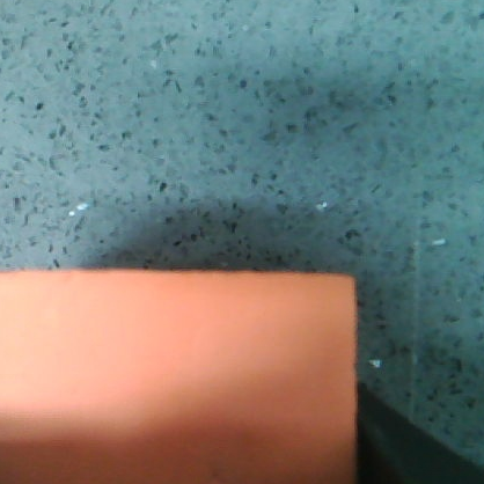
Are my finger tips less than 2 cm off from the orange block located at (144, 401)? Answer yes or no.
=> no
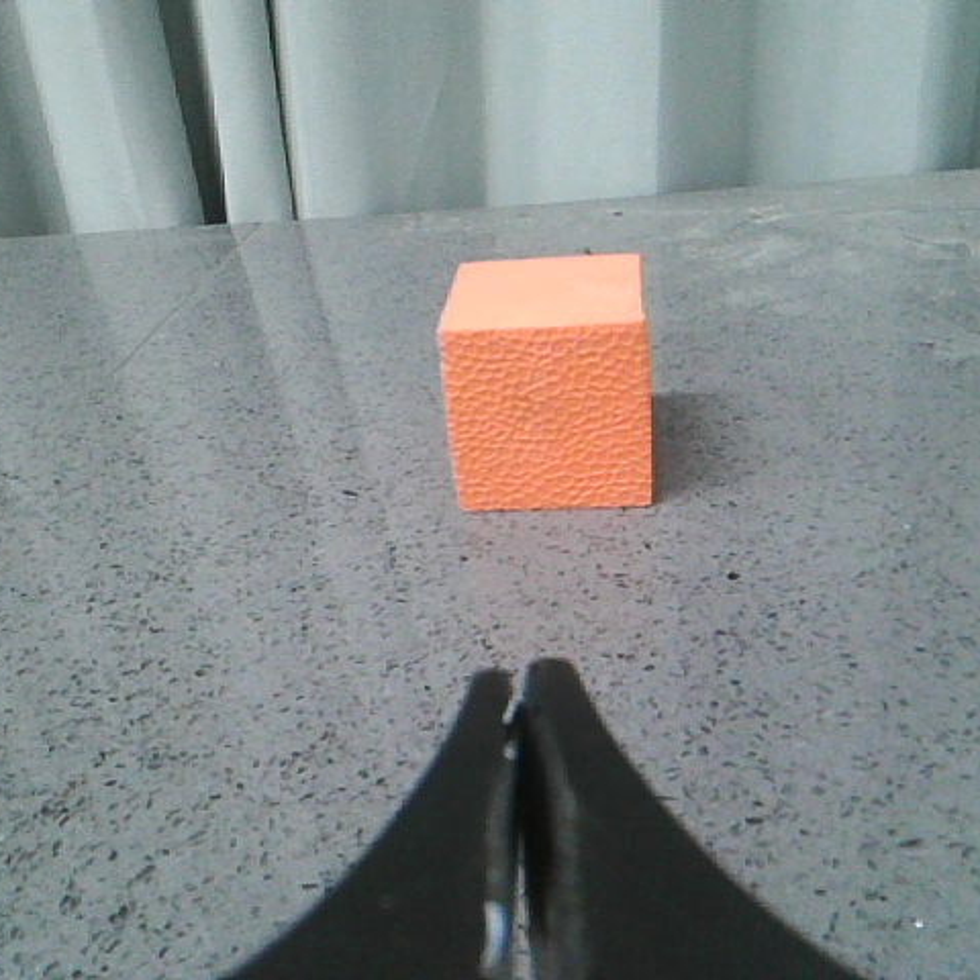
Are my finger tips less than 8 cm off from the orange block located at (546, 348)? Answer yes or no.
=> no
